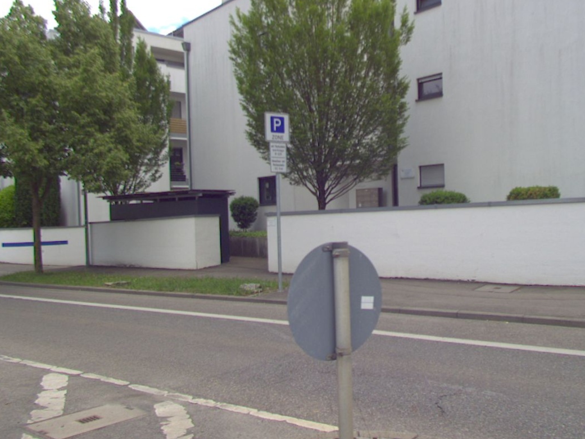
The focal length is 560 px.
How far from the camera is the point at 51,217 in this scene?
99.5 feet

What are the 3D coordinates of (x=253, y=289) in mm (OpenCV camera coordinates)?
(-809, 1418, 11742)

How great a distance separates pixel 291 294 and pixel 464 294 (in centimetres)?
335

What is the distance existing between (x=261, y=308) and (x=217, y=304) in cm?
132

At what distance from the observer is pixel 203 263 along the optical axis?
58.9 feet

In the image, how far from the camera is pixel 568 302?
28.0 ft

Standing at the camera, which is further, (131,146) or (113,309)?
(131,146)

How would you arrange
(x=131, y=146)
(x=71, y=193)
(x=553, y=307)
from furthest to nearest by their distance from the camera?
(x=71, y=193)
(x=131, y=146)
(x=553, y=307)

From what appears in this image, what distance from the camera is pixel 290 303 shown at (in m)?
10.5

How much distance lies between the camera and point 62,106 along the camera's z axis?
55.7 feet

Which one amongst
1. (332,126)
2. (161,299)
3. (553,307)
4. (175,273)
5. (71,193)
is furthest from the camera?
(71,193)

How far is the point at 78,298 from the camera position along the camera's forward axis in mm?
13137

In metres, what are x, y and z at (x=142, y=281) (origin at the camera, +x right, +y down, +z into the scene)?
(-3.98, 1.60, 15.13)

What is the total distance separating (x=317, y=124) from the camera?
13714 millimetres

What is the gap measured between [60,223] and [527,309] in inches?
1192

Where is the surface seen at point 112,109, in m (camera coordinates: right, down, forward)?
(-5.62, -3.34, 17.90)

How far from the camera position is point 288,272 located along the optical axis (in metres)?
15.1

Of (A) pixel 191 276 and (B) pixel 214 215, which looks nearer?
(A) pixel 191 276

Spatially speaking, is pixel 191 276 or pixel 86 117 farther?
pixel 86 117

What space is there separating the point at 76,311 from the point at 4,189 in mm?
24407

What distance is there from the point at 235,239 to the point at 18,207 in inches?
616

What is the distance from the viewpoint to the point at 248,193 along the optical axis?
23.0 m

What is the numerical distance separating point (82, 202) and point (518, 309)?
26.7m
